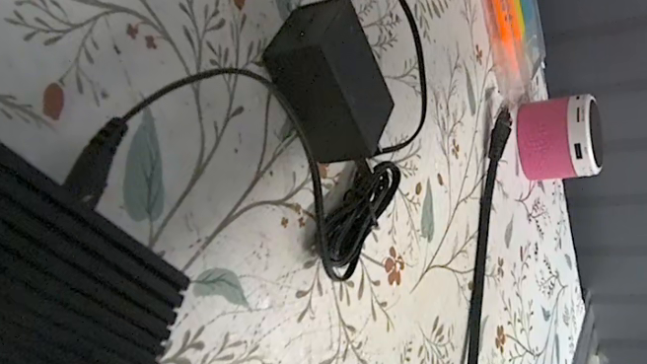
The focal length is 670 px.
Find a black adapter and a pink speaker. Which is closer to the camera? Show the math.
Black adapter: pixel (323, 68), depth ≈ 23.5 cm
Pink speaker: pixel (553, 121), depth ≈ 52.1 cm
Compare the depths: 23.5 < 52.1
Closer to the camera: black adapter
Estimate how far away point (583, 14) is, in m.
0.65
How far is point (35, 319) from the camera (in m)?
0.12
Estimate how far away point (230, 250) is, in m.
0.22
